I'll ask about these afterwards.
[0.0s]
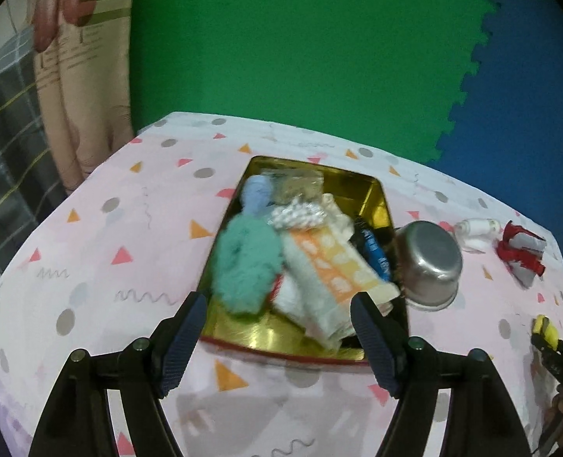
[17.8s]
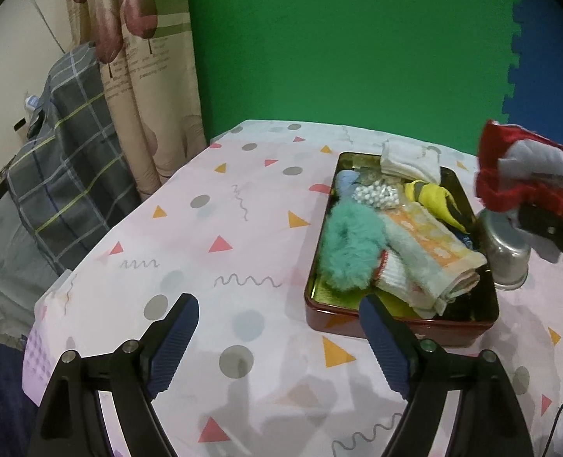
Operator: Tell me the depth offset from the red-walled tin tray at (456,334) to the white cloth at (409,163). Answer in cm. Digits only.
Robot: 11.2
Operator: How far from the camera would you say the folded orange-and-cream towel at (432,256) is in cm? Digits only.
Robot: 16.2
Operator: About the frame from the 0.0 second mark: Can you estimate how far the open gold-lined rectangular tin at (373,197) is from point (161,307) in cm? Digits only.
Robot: 28.5
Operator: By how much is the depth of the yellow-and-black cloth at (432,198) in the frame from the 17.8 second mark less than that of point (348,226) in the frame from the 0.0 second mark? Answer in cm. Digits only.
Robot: 4.6
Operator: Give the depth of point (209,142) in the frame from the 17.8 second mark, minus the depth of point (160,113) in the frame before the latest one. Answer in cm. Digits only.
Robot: 16.3
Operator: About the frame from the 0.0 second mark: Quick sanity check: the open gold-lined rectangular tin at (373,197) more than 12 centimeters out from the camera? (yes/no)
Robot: yes
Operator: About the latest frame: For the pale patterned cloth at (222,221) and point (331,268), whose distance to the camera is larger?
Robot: pale patterned cloth at (222,221)
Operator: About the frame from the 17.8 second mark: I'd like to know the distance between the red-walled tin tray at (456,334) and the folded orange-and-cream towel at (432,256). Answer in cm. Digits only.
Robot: 7.1
